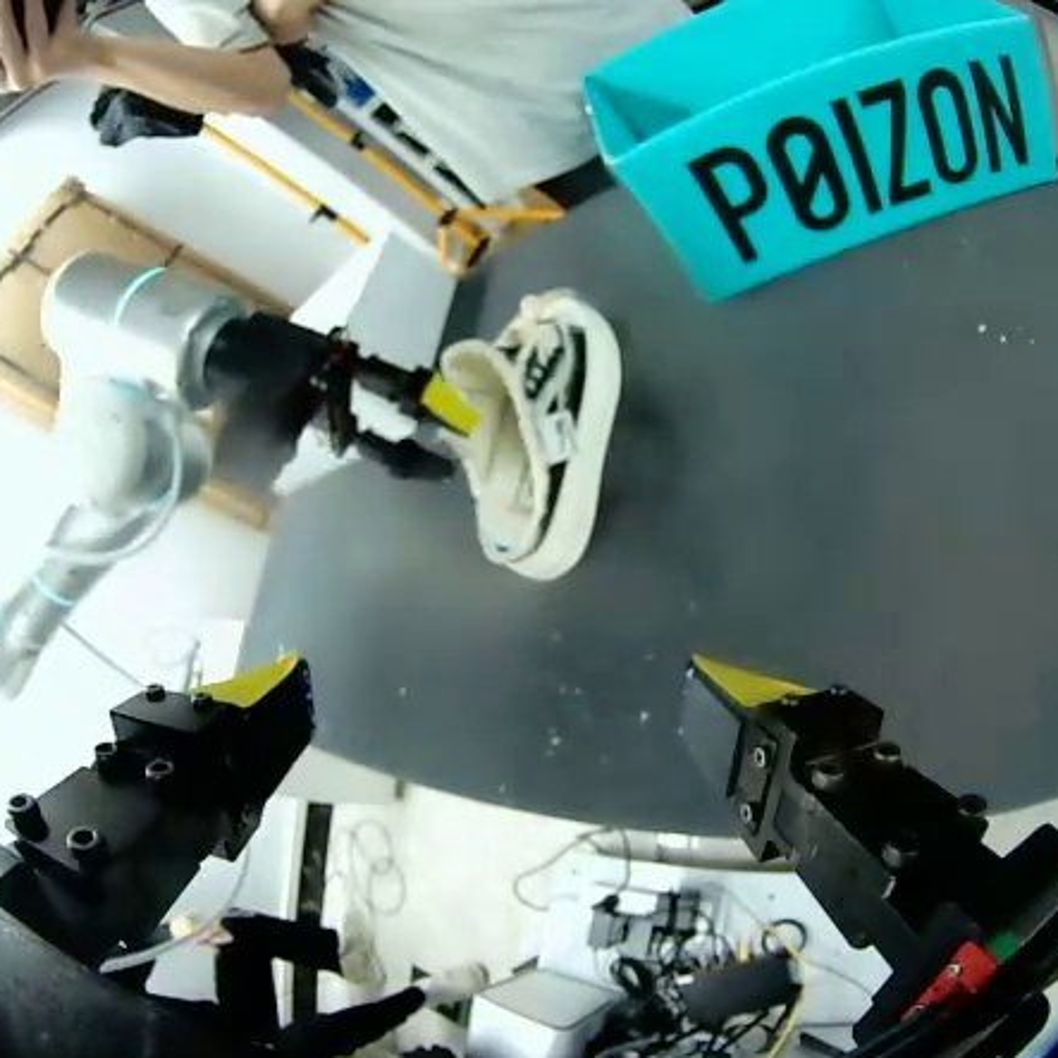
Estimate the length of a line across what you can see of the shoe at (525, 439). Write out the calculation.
True span ≈ 12.5 cm
Edges: (460, 452), (612, 424)
Apparent span = sqrt((612 - 460)^2 + (452 - 424)^2) = 155 px
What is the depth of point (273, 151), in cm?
169.5
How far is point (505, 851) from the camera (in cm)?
102.2
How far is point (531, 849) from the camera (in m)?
0.982
